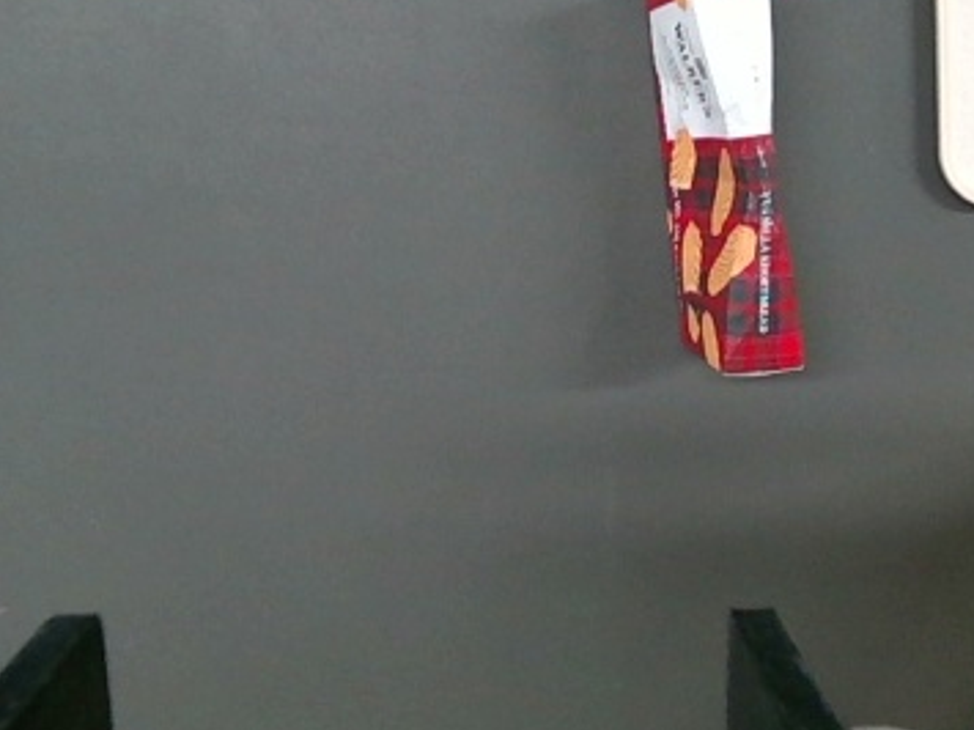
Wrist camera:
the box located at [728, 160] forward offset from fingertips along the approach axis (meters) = 0.382
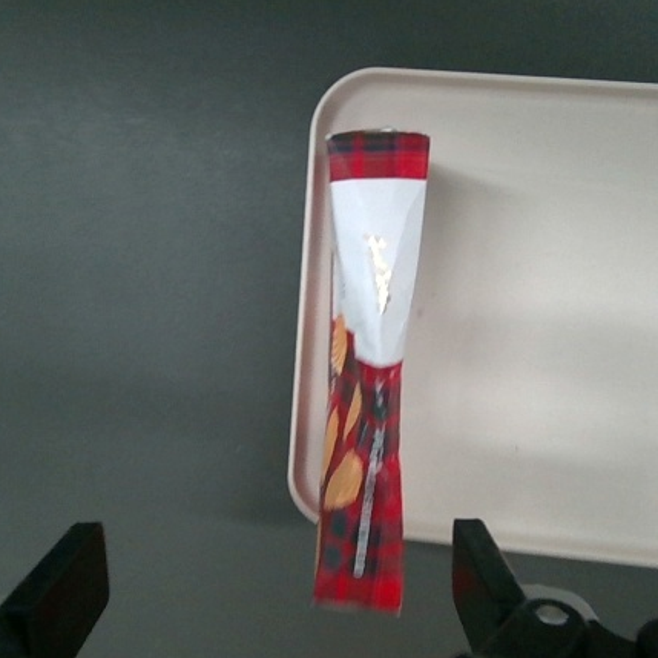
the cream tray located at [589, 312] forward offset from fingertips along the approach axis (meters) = 0.174
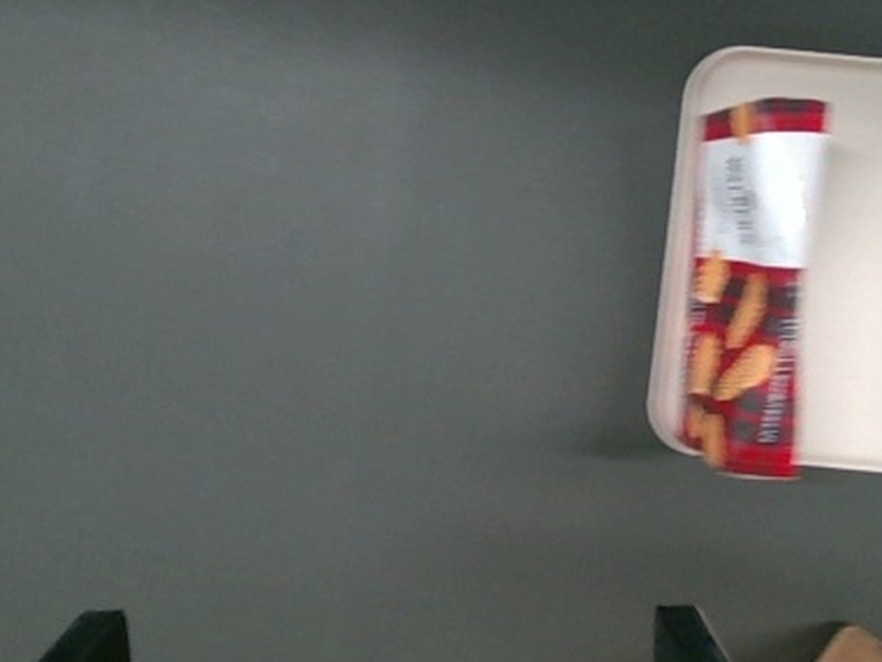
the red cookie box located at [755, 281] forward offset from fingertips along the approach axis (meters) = 0.353
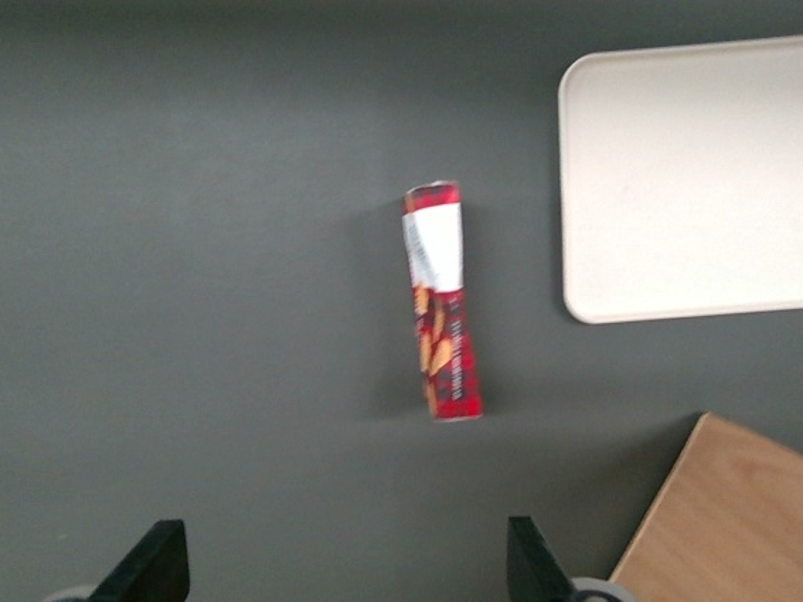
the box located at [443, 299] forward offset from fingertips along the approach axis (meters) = 0.328
